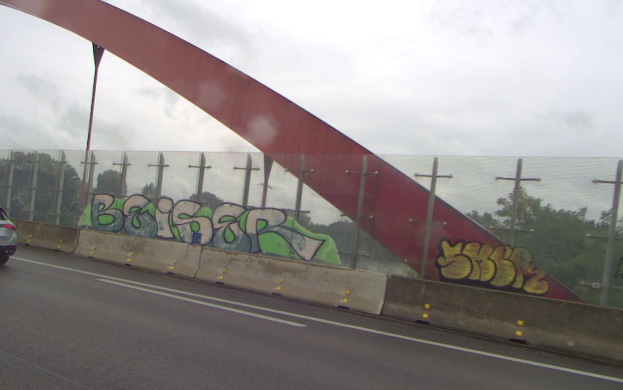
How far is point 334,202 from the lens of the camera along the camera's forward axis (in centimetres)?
1467

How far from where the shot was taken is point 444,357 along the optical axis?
799cm

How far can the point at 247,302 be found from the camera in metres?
11.2

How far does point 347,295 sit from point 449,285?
255 cm

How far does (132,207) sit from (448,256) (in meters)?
11.6

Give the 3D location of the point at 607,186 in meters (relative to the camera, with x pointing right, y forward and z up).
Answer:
(6.53, 11.33, 0.14)

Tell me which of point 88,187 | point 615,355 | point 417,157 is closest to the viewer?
point 615,355

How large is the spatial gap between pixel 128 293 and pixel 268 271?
444 cm

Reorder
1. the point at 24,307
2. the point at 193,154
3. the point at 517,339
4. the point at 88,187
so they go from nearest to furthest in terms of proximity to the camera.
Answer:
1. the point at 24,307
2. the point at 517,339
3. the point at 193,154
4. the point at 88,187

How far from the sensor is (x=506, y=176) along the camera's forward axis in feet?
40.1

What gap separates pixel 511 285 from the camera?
11.8 metres

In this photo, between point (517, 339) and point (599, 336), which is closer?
point (599, 336)

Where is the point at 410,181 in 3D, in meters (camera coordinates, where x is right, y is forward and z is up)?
(2.78, 13.77, 0.33)

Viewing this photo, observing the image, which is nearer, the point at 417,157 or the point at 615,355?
the point at 615,355

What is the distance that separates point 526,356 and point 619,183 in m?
4.60

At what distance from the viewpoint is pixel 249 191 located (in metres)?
15.5

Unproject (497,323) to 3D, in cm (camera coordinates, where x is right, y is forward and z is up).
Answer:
(413, 1078, -278)

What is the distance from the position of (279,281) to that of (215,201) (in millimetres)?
4087

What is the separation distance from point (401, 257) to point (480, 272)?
209cm

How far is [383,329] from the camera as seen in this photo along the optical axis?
10075 millimetres

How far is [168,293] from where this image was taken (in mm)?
10700

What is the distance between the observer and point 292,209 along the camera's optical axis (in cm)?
1456

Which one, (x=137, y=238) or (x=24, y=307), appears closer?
(x=24, y=307)
